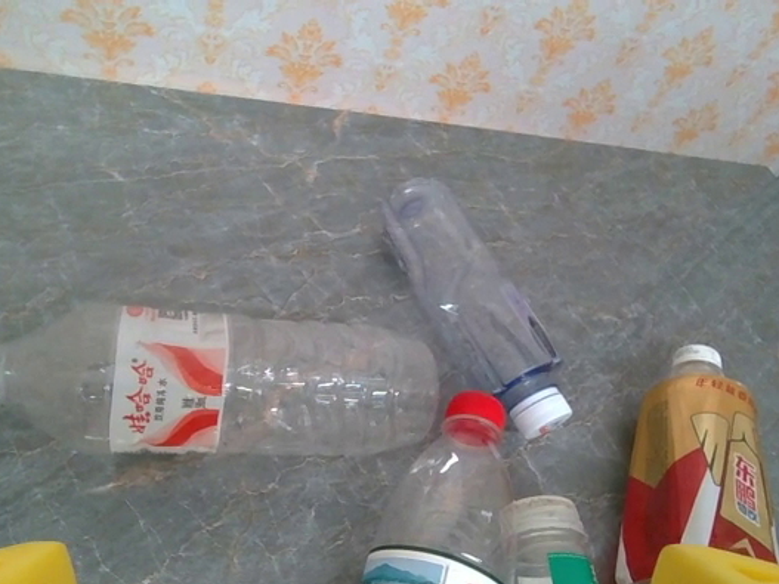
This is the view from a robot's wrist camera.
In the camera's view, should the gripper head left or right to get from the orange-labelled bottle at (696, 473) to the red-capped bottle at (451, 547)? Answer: Left.
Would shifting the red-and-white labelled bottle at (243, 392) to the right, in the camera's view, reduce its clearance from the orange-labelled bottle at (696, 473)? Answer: Yes.
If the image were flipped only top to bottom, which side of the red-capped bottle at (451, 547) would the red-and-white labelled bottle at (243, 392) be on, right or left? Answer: Left.
